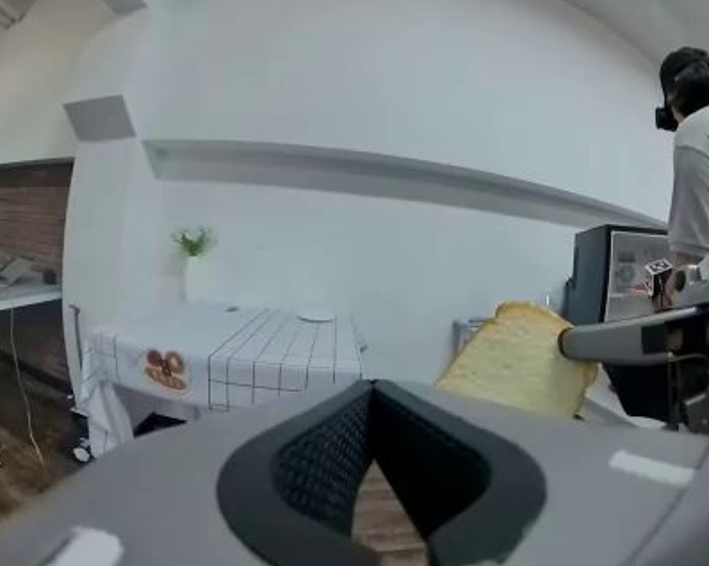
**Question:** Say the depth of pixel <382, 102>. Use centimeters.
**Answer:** Roughly 104.5 centimeters.

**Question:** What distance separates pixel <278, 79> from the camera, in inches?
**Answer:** Estimated at 39.3 inches.

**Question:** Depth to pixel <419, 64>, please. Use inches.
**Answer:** Close to 40.8 inches.

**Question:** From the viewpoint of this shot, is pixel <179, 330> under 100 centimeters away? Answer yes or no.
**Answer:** Yes

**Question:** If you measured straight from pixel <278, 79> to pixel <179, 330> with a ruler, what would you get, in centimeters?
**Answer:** It's about 110.3 centimeters.

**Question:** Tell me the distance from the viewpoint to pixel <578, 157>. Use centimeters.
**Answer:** About 115.2 centimeters from the camera.

